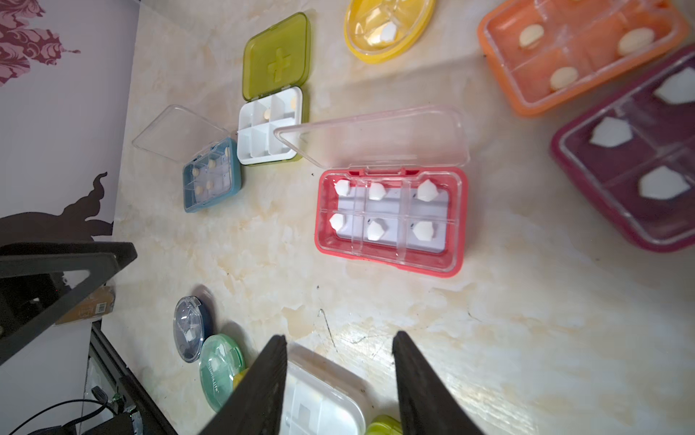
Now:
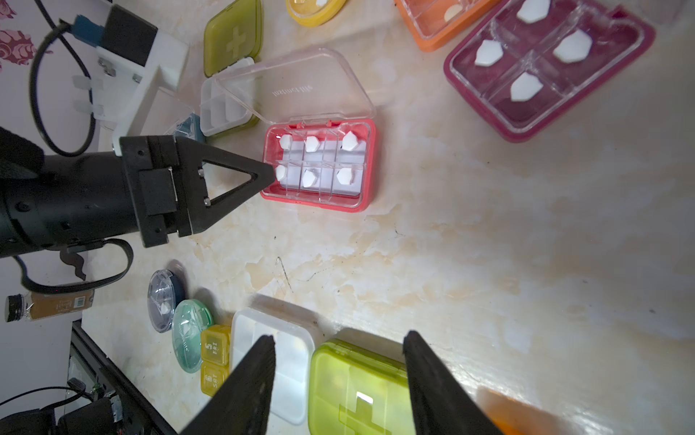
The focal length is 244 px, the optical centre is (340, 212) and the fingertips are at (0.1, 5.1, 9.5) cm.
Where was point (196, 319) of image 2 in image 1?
[226, 356]
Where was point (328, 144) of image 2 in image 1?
[398, 192]
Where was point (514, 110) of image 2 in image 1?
[644, 208]
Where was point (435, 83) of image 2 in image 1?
[529, 153]
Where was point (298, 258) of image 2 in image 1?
[345, 316]
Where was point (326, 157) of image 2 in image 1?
[396, 206]
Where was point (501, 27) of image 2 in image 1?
[631, 104]
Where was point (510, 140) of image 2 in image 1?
[636, 244]
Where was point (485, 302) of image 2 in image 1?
[585, 421]
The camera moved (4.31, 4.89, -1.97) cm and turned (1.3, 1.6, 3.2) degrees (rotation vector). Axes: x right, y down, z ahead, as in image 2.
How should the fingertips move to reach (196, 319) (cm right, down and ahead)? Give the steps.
In image 1: (226, 356)
Lens distortion: small
Without the rotation = (226, 356) rotated by (-1.3, -1.6, -3.2) degrees = (225, 372)
Disparity in y = 372 - 319 = 53 px
Pixels from centre = 372 - 212 = 160 px
Depth = (focal length · move down - pixels from centre · move ahead) / disparity = (244 · 4.89 - 160 · (-1.97)) / 53 = (1193.16 - (-315.2)) / 53 = 1508.36 / 53 = 28.5 cm
Right of the camera ≈ -16.9 cm
Down from the camera ≈ 11.8 cm
Offset = (right, down, depth) - fingertips = (-16.9, 11.8, 28.5) - (0.1, 5.1, 9.5) = (-17.0, 6.7, 19.0) cm
If I closed now, would that point be between the fingertips? no
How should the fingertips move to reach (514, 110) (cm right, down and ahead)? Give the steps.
In image 1: (644, 208)
Lens distortion: small
Without the rotation = (644, 208) rotated by (-1.3, -1.6, -3.2) degrees = (626, 197)
Disparity in x = 626 - 514 = 112 px
Pixels from centre = 626 - 340 = 286 px
Depth = (focal length · move right - pixels from centre · move ahead) / disparity = (244 · 4.31 - 286 · (-1.97)) / 112 = (1051.64 - (-563.42)) / 112 = 1615.06 / 112 = 14.4 cm
Right of the camera ≈ 10.4 cm
Down from the camera ≈ -5.6 cm
Offset = (right, down, depth) - fingertips = (10.4, -5.6, 14.4) - (0.1, 5.1, 9.5) = (10.3, -10.7, 4.9) cm
If I closed now, would that point be between the fingertips? no
